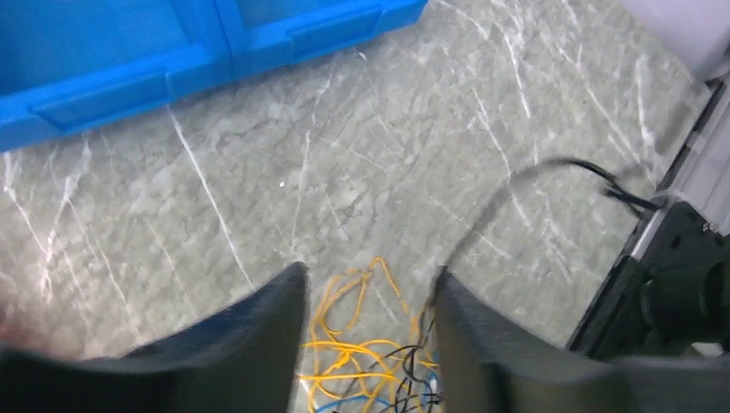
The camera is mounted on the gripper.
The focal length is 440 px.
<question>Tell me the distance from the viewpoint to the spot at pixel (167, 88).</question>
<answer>around 283 mm</answer>
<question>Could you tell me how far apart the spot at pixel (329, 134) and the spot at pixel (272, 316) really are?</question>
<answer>around 255 mm</answer>
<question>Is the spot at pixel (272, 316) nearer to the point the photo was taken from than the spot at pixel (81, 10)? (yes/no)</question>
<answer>yes</answer>
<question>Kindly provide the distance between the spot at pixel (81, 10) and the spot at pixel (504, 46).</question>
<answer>around 339 mm</answer>
